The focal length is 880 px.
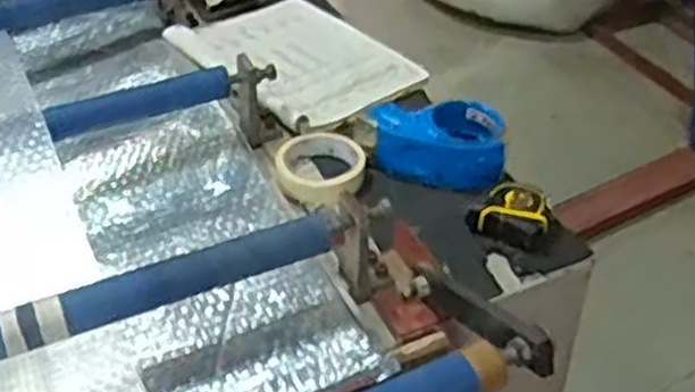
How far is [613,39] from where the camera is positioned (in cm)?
264.7

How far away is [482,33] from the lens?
2775mm

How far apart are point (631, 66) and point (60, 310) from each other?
223.4cm

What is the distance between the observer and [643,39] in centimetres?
266.3

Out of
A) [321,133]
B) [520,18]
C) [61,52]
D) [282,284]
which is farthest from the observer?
[520,18]

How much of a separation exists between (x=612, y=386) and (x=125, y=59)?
1046 mm

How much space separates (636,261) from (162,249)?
4.441ft

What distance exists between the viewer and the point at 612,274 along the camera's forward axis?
192.1cm

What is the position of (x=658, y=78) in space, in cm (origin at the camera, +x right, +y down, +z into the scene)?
(88.4, -33.5, 252.2)

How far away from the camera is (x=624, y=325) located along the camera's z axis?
1875 millimetres

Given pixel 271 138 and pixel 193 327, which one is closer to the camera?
pixel 193 327

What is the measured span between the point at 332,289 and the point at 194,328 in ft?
0.424

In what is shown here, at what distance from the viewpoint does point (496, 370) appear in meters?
0.619

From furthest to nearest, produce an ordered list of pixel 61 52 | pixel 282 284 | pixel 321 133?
pixel 61 52 > pixel 321 133 > pixel 282 284

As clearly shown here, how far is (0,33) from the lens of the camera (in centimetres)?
106.1

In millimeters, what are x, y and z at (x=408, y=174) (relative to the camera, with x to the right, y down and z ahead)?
(64, -23, 942)

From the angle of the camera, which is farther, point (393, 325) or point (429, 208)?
point (429, 208)

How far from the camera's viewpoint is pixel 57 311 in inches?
26.28

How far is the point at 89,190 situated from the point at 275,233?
0.288m

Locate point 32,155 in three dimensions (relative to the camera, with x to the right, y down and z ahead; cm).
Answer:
(-29.6, -3.9, 81.5)

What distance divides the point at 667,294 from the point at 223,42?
3.901ft

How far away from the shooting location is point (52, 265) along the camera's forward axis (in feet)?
2.458

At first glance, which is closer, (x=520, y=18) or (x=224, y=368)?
(x=224, y=368)
